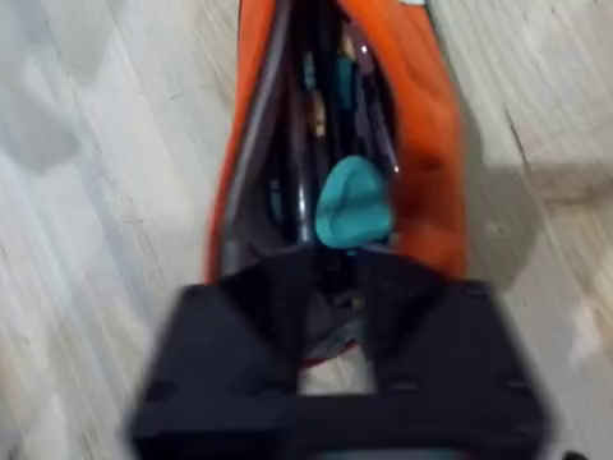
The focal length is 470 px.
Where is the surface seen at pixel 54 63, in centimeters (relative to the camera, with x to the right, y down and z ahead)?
(-16.1, -10.7, 30.6)

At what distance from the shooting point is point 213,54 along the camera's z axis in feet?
0.87

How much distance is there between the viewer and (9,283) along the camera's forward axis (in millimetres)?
347

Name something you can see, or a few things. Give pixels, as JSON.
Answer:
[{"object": "bag", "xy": [431, 141]}]

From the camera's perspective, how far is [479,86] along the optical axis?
0.22 meters

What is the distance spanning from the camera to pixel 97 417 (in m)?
0.33

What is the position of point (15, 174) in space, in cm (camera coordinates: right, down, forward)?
(-19.8, -3.8, 33.1)

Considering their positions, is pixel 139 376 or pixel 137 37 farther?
pixel 139 376

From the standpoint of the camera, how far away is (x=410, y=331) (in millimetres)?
127

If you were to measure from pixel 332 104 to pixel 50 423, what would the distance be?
313 mm

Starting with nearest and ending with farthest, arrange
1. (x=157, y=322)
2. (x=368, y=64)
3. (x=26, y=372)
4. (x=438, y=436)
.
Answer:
(x=438, y=436) < (x=368, y=64) < (x=157, y=322) < (x=26, y=372)

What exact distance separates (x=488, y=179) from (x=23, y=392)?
0.36m

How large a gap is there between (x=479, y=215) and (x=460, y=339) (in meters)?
0.12

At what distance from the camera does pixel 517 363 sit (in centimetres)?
11.1

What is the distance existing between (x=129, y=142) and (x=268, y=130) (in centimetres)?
14.0

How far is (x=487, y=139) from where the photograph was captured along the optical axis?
220 millimetres

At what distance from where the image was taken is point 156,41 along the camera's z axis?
0.912 feet

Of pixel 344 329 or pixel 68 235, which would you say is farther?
pixel 68 235
